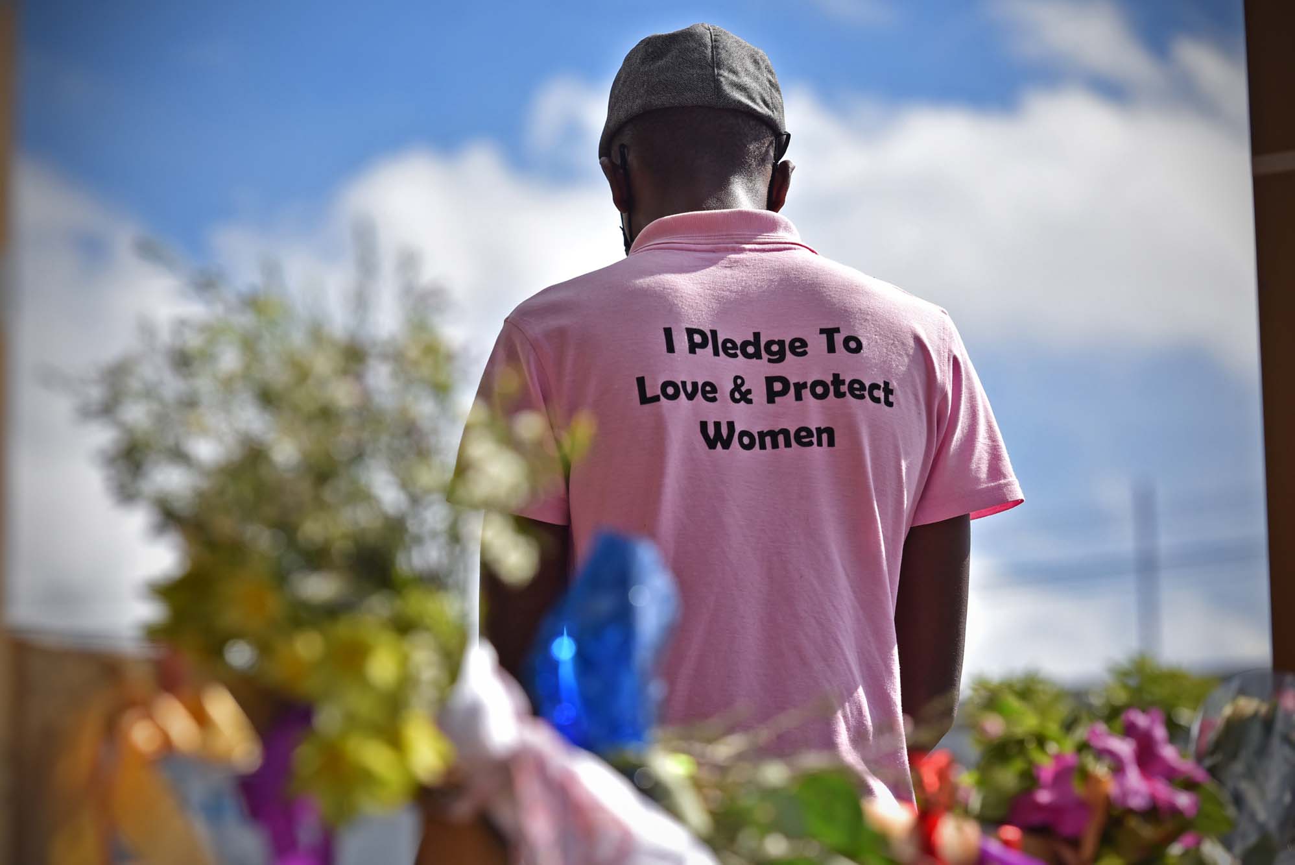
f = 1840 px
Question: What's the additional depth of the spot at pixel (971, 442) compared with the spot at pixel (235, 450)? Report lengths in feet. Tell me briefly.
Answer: It's 2.4 ft farther away.

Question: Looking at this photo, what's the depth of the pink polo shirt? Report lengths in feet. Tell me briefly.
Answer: Looks like 6.0 ft.

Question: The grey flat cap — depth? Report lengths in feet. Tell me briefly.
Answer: Its depth is about 6.6 ft.

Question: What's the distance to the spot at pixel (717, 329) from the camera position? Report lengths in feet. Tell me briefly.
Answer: 6.1 ft, roughly.

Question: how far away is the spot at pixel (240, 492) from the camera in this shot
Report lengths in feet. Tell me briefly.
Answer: It's roughly 4.1 ft from the lens.

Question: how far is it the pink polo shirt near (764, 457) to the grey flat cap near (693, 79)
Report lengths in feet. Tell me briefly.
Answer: 1.5 ft or so.

